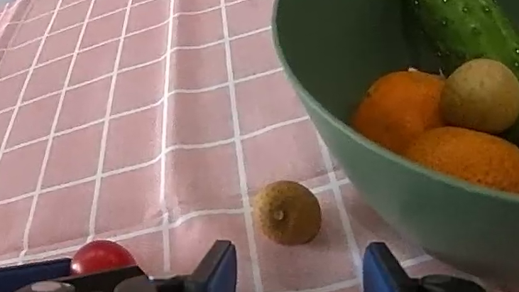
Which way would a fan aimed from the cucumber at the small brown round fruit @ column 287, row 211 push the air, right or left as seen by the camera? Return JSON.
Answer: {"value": "left"}
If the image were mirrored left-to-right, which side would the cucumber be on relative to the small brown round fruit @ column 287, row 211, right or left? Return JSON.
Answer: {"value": "left"}
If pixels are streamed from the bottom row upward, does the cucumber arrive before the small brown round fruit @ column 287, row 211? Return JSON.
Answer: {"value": "no"}
